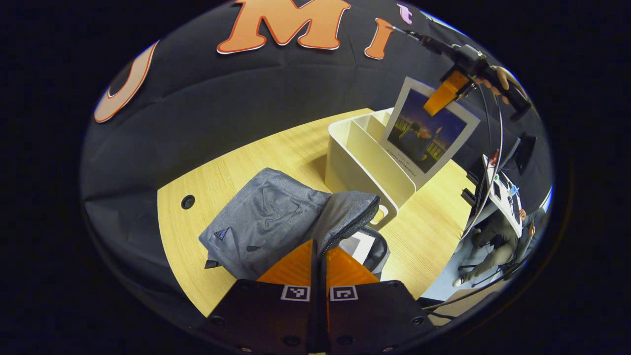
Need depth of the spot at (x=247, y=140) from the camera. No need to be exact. Estimated at 55 cm.
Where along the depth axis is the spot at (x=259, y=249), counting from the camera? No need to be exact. Somewhere near 31 cm.
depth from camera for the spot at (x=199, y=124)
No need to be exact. 35 cm from the camera.
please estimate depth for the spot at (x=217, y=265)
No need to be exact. Close to 29 cm.
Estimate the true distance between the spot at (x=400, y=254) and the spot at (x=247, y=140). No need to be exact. Somewhere around 66 cm.
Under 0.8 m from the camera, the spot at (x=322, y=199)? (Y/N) Y
